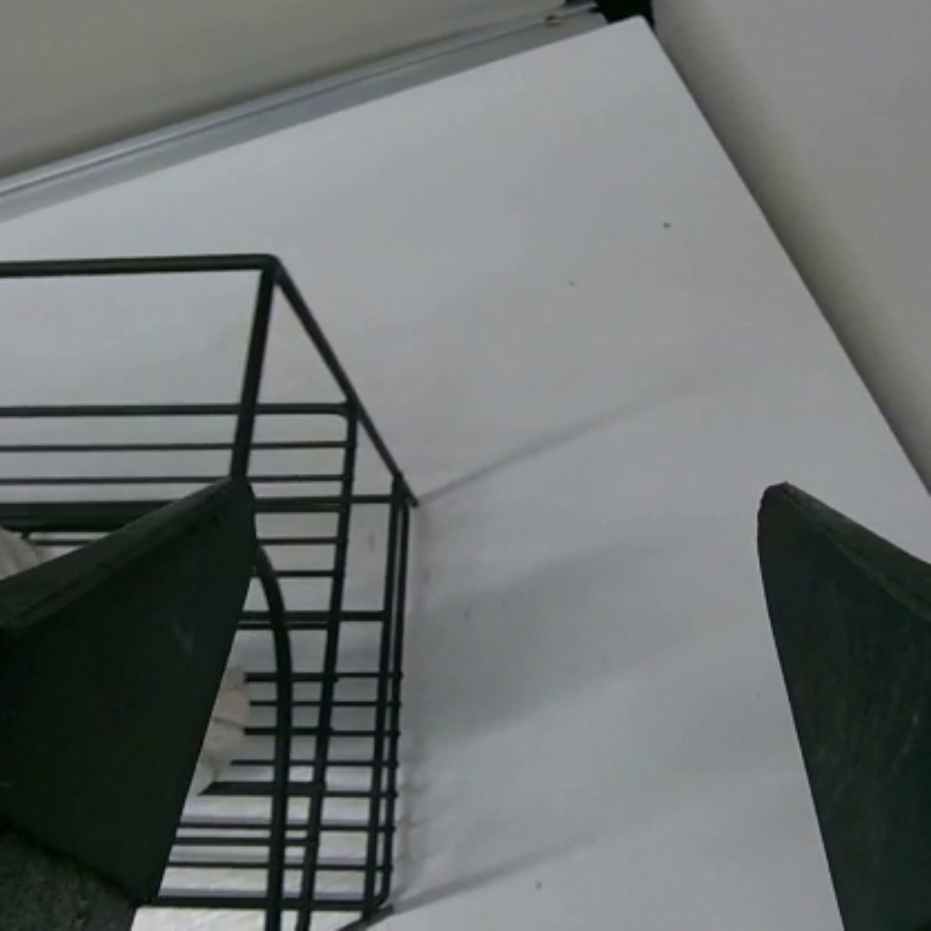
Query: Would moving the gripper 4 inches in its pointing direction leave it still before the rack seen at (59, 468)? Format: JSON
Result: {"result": true}
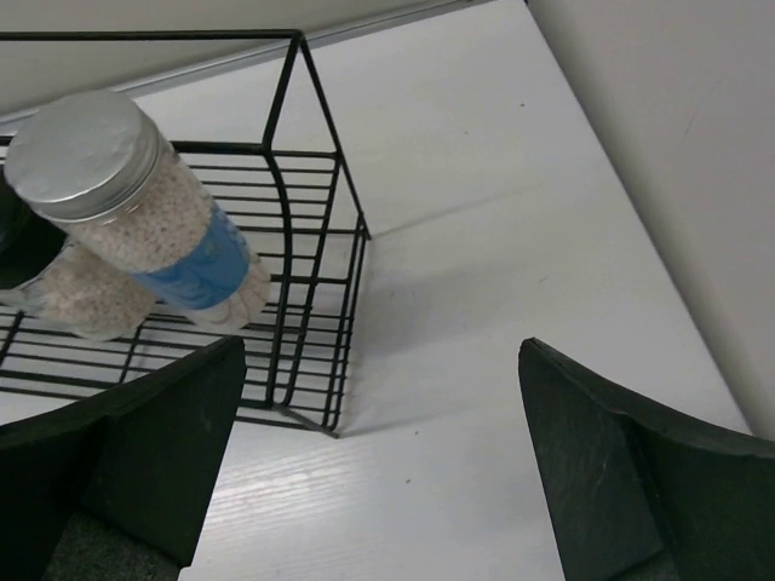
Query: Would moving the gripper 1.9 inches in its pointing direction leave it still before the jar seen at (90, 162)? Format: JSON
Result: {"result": true}
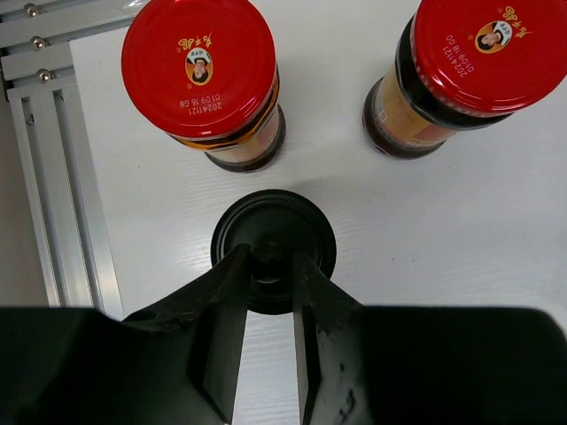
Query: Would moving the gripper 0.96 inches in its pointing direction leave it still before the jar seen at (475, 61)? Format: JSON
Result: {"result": true}
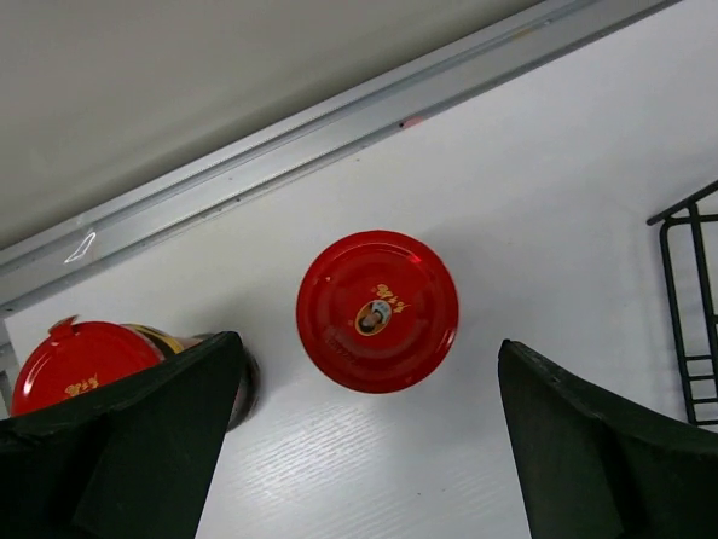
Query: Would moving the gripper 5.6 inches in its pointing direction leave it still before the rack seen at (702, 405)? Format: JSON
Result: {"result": false}
